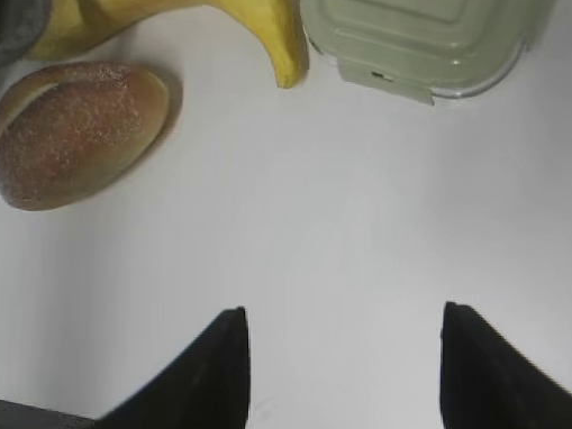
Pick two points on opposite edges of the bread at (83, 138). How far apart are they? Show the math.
True size ≈ 7.2 cm
Edges: (67, 64), (96, 192)
Apparent size = √((96 − 67)² + (192 − 64)²) = 131 px
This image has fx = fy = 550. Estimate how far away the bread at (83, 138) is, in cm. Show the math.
Distance from the camera = focal length × true size ÷ apparent size = 550 × 7.2 ÷ 131 = 30.2 cm
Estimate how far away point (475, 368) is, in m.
0.09
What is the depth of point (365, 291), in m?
0.30
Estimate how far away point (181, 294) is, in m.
0.33
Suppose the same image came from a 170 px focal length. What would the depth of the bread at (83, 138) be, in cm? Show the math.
Distance from the camera = focal length × true size ÷ apparent size = 170 × 7.2 ÷ 131 = 9.3 cm
